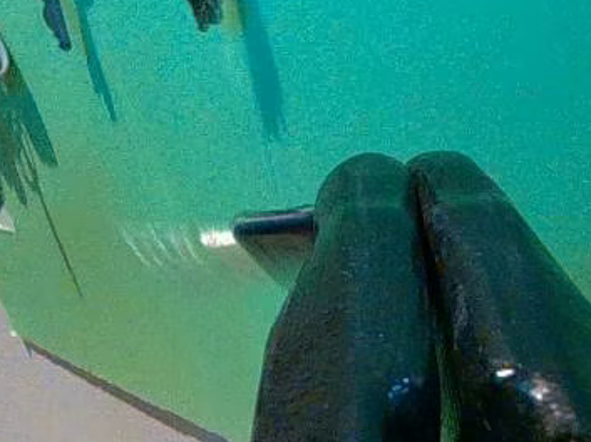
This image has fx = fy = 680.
Relative to the camera, pixel (243, 146) is deeper than pixel (472, 213) by 6.0 inches.
From the look of it, pixel (183, 106) is 9.5 inches from the camera.
Along the camera's viewing axis, pixel (469, 297) is 2.6 inches out.
The camera is separated from pixel (456, 158) by 3.8 inches.
The camera sees pixel (426, 64) at a depth of 6.5 inches.
Along the camera's viewing axis, pixel (416, 128) is 6.9 inches out.
The vector from pixel (416, 128) to pixel (426, 64) has a length of 0.7 inches.
